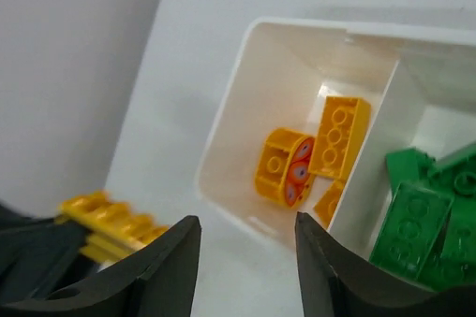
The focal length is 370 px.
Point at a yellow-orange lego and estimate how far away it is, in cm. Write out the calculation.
Position in the image: (345, 120)
Endpoints: (330, 177), (351, 97)
Span in pixels = √((351 − 330)² + (177 − 97)²) = 83 px
Real span ≈ 6.3 cm
Depth = focal length × real span / span in pixels = 370 × 6.3 / 83 = 28.1 cm
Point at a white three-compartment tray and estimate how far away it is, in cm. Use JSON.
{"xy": [444, 90], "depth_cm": 23.3}
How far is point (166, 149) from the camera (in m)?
0.487
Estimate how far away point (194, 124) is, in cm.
45.3
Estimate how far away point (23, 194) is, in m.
0.596
